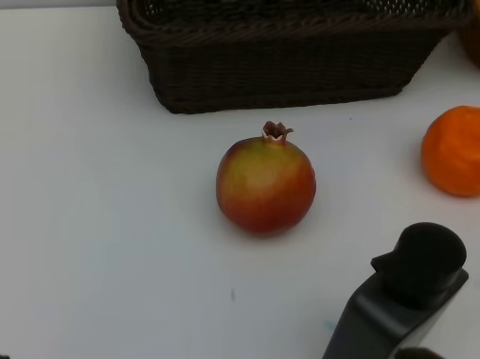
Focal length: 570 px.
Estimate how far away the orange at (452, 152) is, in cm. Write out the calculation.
Real span ~ 7.0 cm
Edges: (452, 109), (452, 194)
Span in the image = 194 - 109 = 85 px
Distance = focal length * real span / span in the image = 570 * 7.0 / 85 = 46.9 cm
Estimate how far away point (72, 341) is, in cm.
39.8
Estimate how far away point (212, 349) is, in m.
0.399
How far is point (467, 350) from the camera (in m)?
0.407
